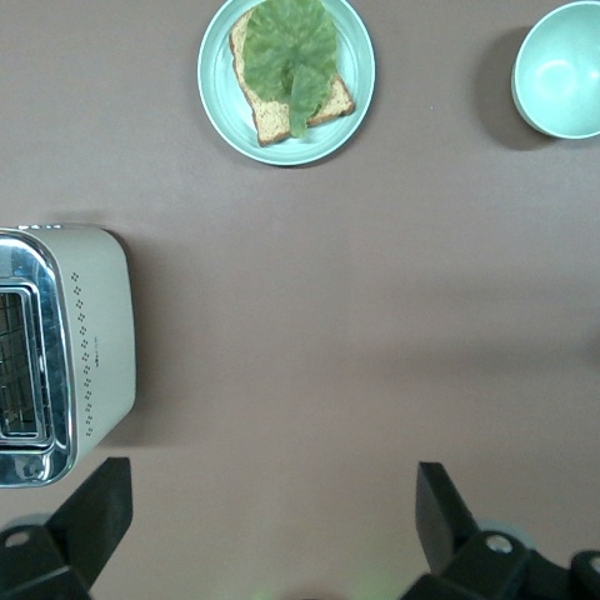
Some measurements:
approach-axis distance from fingertips to the toaster @ x=41, y=290 (m): 0.275
finger alignment to the toaster @ x=41, y=290 (m; use signs: + is right and up): (-0.227, 0.052)
